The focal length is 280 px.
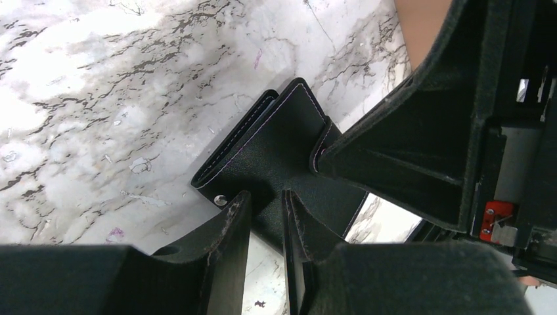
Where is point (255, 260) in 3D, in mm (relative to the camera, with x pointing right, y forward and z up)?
(-17, 180, -63)

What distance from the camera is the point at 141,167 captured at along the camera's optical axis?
130 millimetres

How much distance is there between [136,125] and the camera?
0.13 meters

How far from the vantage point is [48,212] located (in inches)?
4.42

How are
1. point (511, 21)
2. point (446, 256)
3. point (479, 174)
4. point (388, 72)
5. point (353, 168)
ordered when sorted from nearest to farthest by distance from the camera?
point (446, 256)
point (511, 21)
point (479, 174)
point (353, 168)
point (388, 72)

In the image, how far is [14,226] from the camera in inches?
4.21

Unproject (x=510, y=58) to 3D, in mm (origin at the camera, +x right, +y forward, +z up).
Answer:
(64, 78, 28)

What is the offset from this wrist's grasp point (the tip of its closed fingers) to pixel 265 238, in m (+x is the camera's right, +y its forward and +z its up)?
(-0.003, 0.021, -0.028)

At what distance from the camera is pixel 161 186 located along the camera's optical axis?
137 millimetres

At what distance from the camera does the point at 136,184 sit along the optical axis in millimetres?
130

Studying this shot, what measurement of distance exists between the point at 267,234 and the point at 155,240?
62mm

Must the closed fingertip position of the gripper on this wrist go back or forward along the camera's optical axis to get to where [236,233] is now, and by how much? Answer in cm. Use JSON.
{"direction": "back", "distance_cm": 4.5}

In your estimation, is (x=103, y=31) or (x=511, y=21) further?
(x=103, y=31)

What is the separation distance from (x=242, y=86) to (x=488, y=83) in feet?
0.36

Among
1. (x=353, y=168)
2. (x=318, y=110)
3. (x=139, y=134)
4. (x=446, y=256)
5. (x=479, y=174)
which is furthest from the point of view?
(x=318, y=110)

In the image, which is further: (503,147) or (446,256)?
(503,147)

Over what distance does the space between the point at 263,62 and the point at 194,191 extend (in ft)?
0.26

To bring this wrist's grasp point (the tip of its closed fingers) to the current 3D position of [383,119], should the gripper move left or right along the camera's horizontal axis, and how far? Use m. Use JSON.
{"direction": "right", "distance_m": 0.052}

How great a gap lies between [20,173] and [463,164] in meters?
0.17

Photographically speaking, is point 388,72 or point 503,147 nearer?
point 503,147

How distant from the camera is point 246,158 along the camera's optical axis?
151 millimetres

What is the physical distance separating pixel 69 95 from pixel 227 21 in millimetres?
78

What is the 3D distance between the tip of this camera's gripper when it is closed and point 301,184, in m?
0.03

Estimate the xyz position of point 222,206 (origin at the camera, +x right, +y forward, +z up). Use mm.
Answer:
(-31, 150, -24)

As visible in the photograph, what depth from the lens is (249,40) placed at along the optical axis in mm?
152

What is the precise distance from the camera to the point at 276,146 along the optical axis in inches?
6.31
